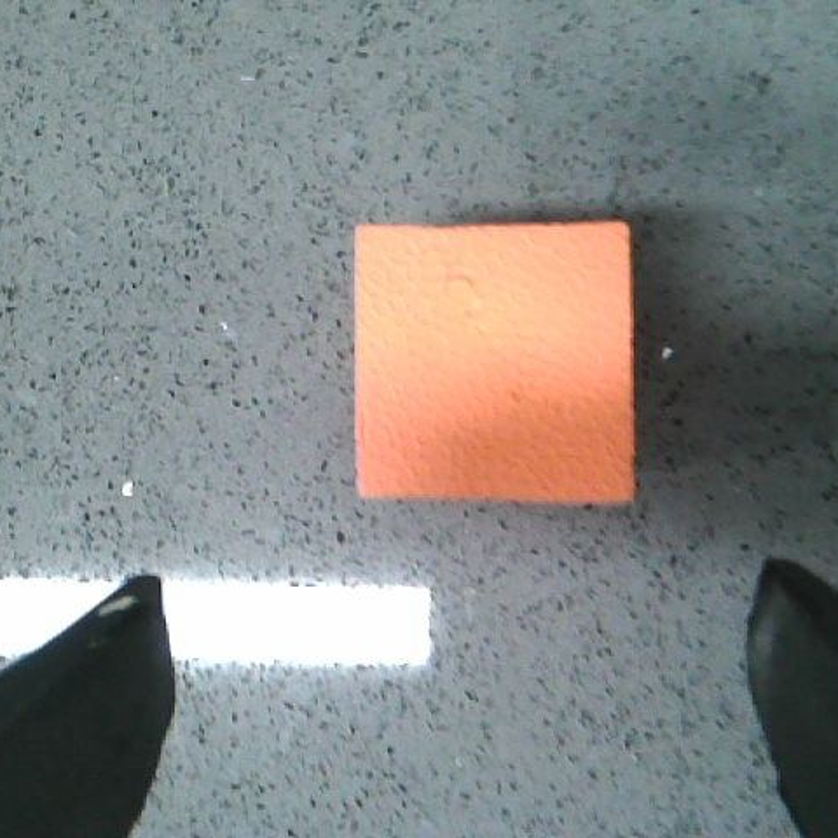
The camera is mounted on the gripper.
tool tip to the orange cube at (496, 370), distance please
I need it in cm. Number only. 8.0
